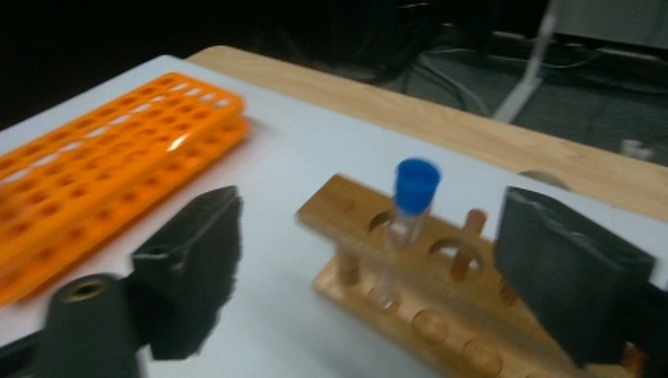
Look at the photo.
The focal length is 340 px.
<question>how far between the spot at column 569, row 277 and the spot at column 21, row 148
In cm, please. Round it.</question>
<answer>40</answer>
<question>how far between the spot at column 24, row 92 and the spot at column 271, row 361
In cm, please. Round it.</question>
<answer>106</answer>
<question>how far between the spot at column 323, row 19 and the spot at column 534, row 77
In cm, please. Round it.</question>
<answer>93</answer>
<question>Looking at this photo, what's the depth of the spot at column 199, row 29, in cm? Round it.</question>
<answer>130</answer>
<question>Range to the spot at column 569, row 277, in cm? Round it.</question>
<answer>7</answer>
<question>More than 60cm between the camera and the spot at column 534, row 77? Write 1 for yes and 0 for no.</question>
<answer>1</answer>
